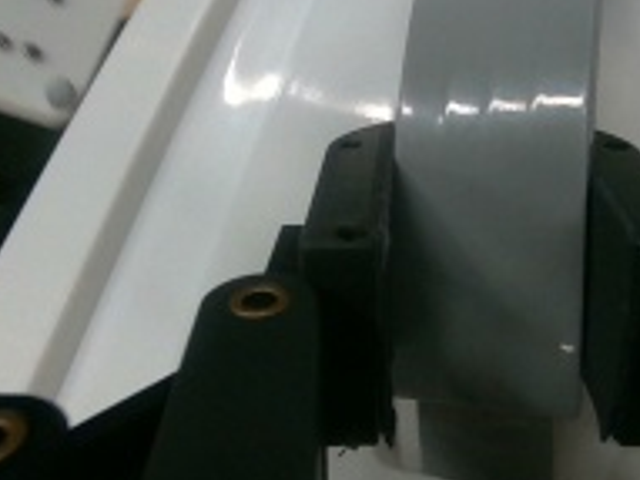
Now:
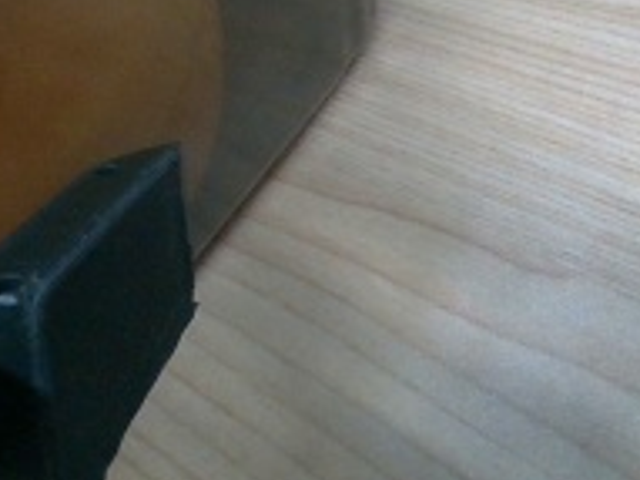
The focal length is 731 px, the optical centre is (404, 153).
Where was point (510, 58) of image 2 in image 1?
out of view
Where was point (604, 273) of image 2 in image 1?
out of view
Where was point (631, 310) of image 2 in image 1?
out of view
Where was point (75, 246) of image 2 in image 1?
on the gripper
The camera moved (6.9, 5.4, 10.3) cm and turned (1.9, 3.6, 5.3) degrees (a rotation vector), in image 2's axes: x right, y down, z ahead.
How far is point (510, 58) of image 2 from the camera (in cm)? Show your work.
Match in image 1: out of view, so can't triangulate
Estimated depth ≈ 18.2 cm
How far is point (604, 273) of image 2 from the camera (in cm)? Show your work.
Match in image 1: out of view, so can't triangulate
Estimated depth ≈ 14.3 cm
